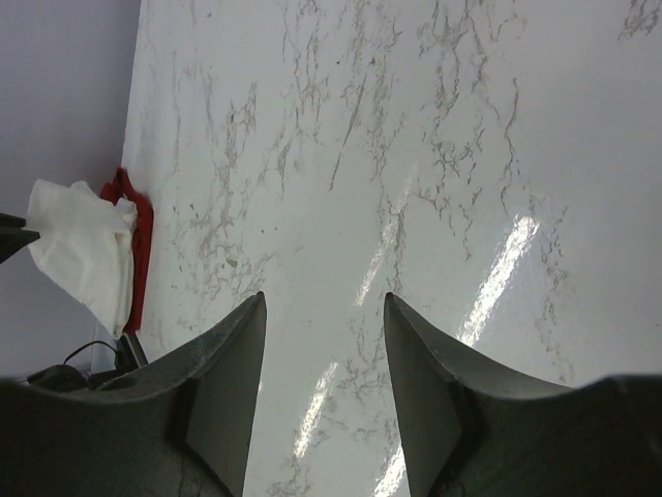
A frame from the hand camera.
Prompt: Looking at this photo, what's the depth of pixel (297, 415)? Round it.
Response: The camera is 36 centimeters from pixel (297, 415).

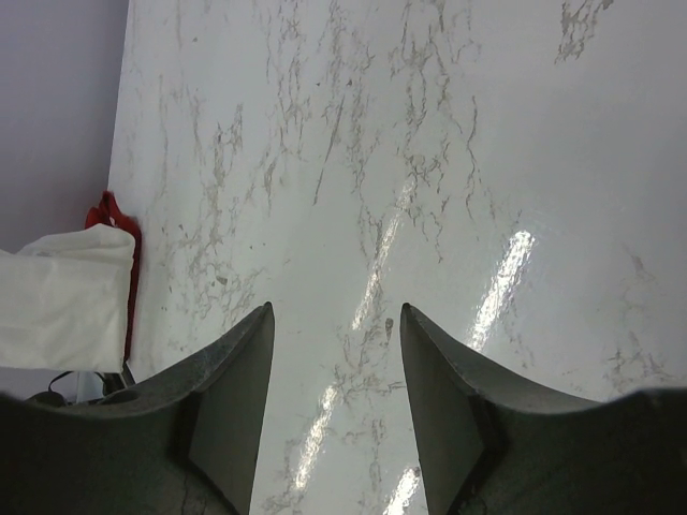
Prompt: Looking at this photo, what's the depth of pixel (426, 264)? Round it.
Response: The camera is 27 centimeters from pixel (426, 264).

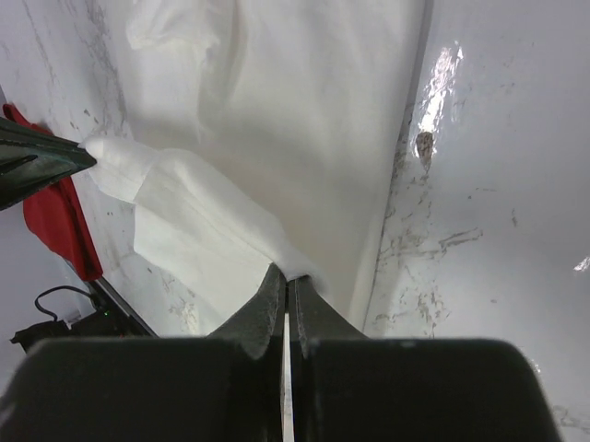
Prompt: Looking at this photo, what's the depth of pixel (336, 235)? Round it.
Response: The camera is 19 centimeters from pixel (336, 235).

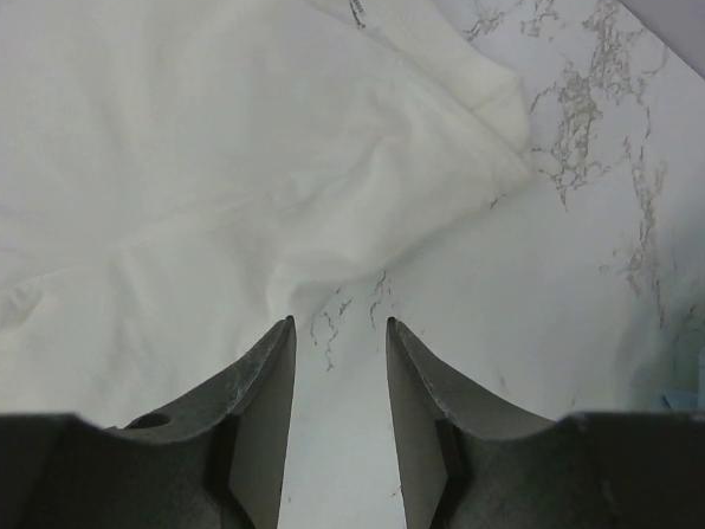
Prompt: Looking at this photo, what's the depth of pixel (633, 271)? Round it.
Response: The camera is 28 centimeters from pixel (633, 271).

